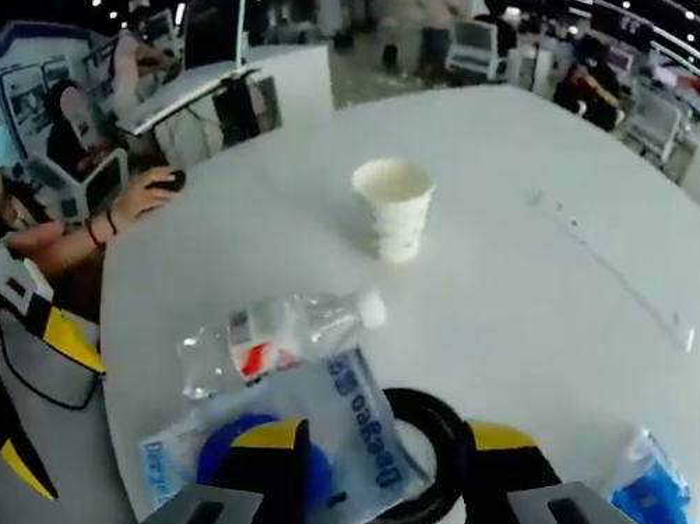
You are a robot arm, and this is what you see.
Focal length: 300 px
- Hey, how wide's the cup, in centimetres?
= 5.3
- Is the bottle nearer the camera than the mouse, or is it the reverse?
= bottle
